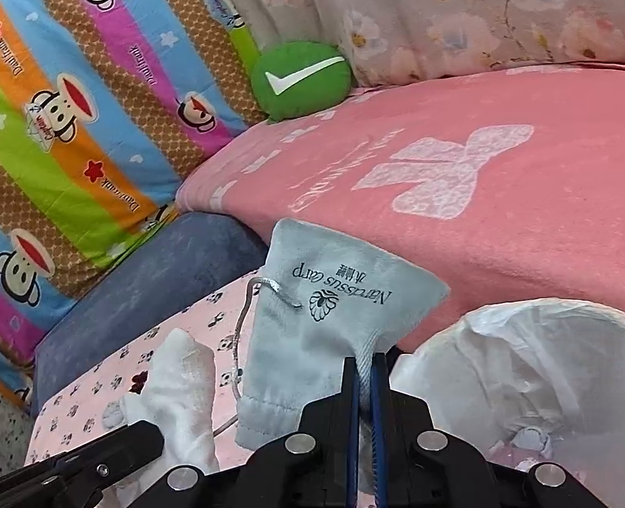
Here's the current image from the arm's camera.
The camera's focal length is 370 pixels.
the white-lined trash bin near <575, 388> camera depth: 11.9 inches
3D dist the sock near <181, 400> to the grey drawstring pouch near <327, 321>: 2.8 inches
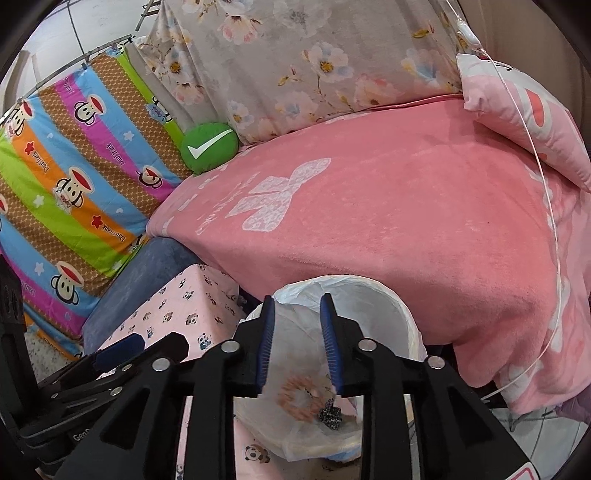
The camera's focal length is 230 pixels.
the bin near <392, 307> camera depth: 10.2 inches
3D dist the bin near <392, 307> to point <268, 109>: 39.3 inches
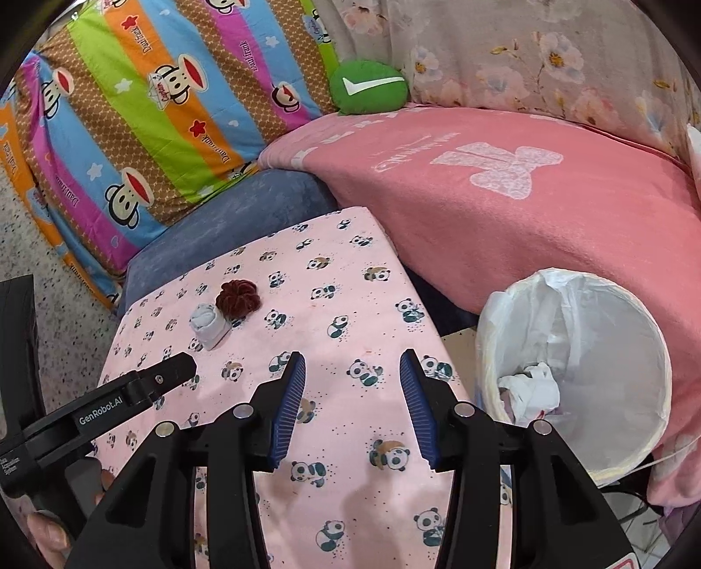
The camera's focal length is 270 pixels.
the cloth near <209, 326> camera depth: 12.5 inches
3D dist point <181, 449> to the cloth near <209, 326>: 11.4 inches
